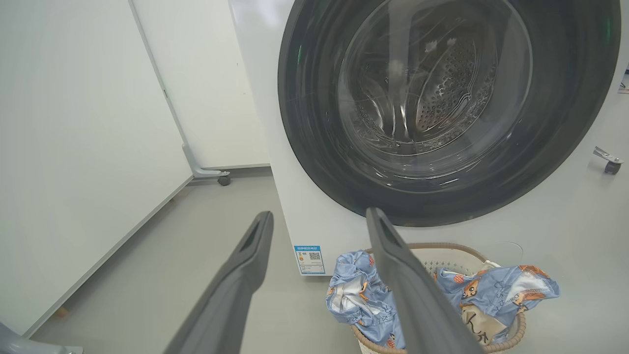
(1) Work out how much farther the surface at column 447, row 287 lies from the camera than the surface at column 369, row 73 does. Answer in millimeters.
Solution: 72
